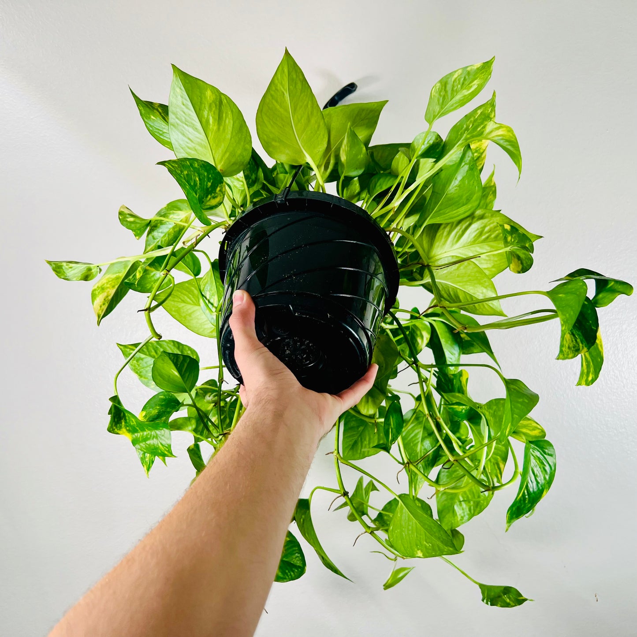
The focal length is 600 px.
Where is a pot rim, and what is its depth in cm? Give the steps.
Pixel: (323, 210)
Opposite edges: (244, 211), (392, 245)
Span in pixels = sqrt((392 - 244)^2 + (245 - 211)^2) = 152 px
Physical span ≈ 14.7 cm
Distance = focal length * physical span / span in pixels = 600 * 14.7 / 152 = 58.0 cm
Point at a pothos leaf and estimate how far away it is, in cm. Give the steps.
Pixel: (291, 118)
Opposite edges: (286, 49), (299, 164)
Span in pixels = sqrt((299 - 286)^2 + (164 - 49)^2) = 116 px
Physical span ≈ 11.3 cm
Distance = focal length * physical span / span in pixels = 600 * 11.3 / 116 = 58.4 cm
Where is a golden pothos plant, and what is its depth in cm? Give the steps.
Pixel: (408, 340)
Opposite edges: (141, 99), (538, 501)
Span in pixels = sqrt((538 - 141)^2 + (501 - 99)^2) = 565 px
Physical span ≈ 63.9 cm
Distance = focal length * physical span / span in pixels = 600 * 63.9 / 565 = 67.9 cm
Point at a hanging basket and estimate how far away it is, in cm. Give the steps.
Pixel: (311, 284)
Opposite edges: (282, 194), (343, 387)
Span in pixels = sqrt((343 - 282)^2 + (387 - 194)^2) = 202 px
Physical span ≈ 19.2 cm
Distance = focal length * physical span / span in pixels = 600 * 19.2 / 202 = 57.0 cm
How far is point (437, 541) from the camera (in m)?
0.63
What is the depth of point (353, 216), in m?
0.58
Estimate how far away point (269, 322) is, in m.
0.57
